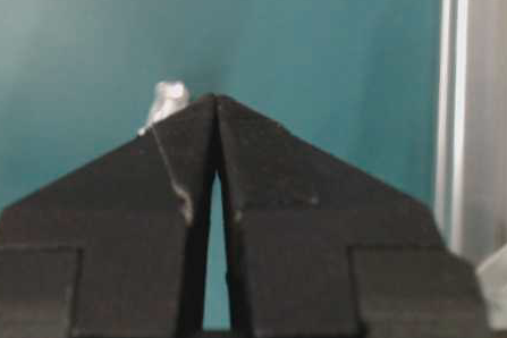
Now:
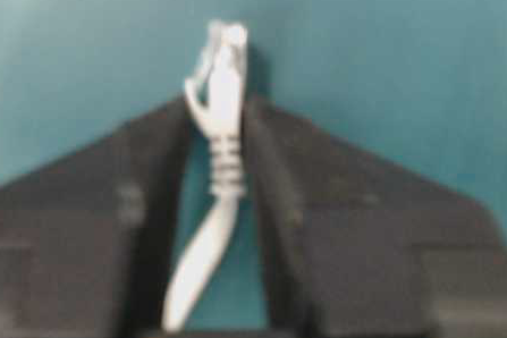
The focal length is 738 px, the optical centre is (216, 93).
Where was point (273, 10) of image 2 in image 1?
[205, 70]
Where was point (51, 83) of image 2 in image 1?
[35, 127]
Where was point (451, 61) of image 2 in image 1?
[340, 106]
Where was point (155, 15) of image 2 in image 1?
[116, 74]
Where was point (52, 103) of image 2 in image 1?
[35, 143]
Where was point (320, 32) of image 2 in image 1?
[241, 85]
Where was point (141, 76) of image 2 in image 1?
[104, 121]
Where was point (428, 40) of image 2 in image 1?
[322, 90]
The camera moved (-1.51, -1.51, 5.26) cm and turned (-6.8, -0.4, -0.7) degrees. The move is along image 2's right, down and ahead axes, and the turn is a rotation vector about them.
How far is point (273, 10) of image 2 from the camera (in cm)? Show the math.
Match in image 1: (205, 70)
Lens distortion: small
Corrected for the turn = (205, 70) rotated by (6.8, 0.4, 0.7) degrees = (211, -19)
Disparity in x = 211 - 273 = -62 px
Pixels from centre = 211 - 216 = -5 px
Depth = (focal length * move right - pixels from centre * move ahead) / disparity = (738 * (-1.51) - (-5) * 5.26) / (-62) = (-1114.38 - (-26.3)) / (-62) = -1088.08 / (-62) = 17.5 cm
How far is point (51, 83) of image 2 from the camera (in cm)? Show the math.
Match in image 1: (35, 127)
Lens distortion: small
Corrected for the turn = (35, 127) rotated by (6.8, 0.4, 0.7) degrees = (40, 37)
Disparity in y = 37 - 83 = -46 px
Pixels from centre = 37 - 93 = -56 px
Depth = (focal length * move down - pixels from centre * move ahead) / disparity = (738 * (-1.51) - (-56) * 5.26) / (-46) = (-1114.38 - (-294.56)) / (-46) = -819.82 / (-46) = 17.8 cm
